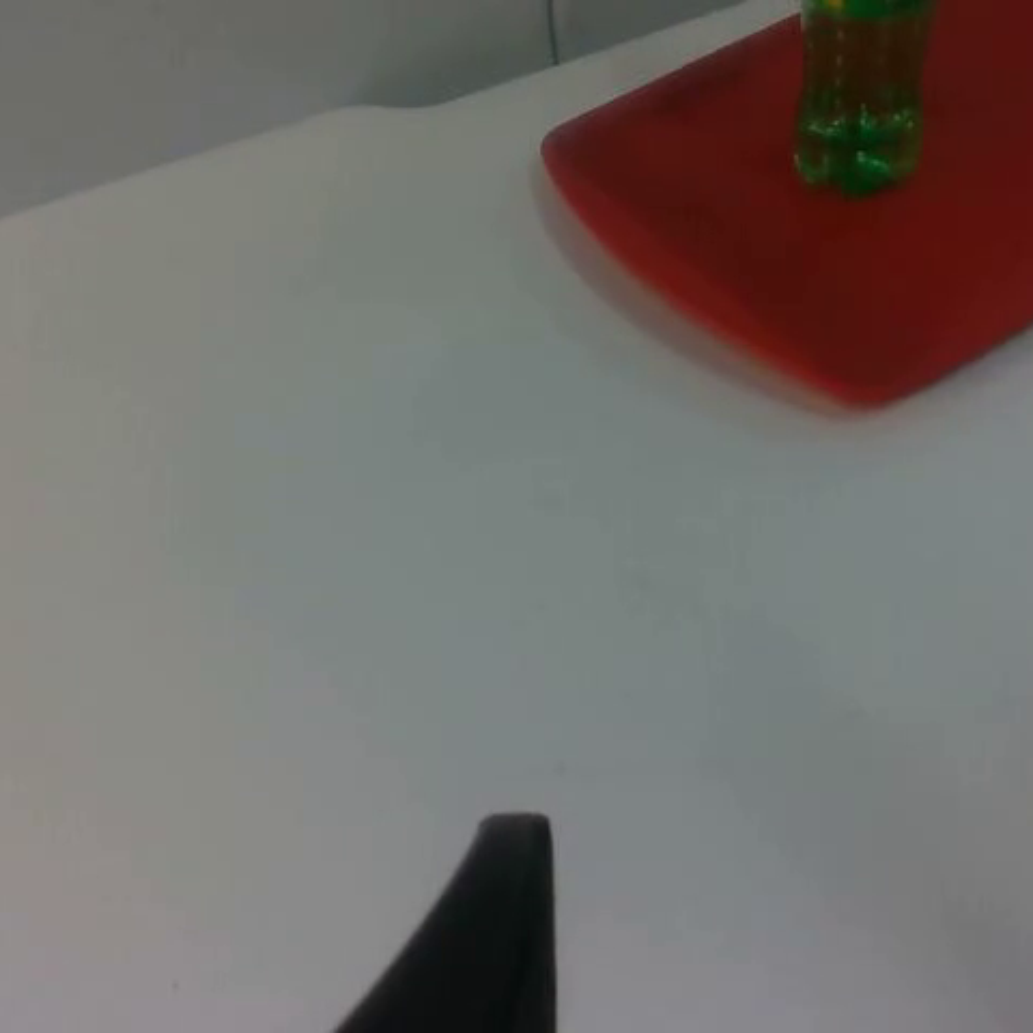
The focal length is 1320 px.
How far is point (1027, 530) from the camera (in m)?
0.51
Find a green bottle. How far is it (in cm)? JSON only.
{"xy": [859, 128], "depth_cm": 62.6}
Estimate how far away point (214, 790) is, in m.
0.46
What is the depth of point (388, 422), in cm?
57.8
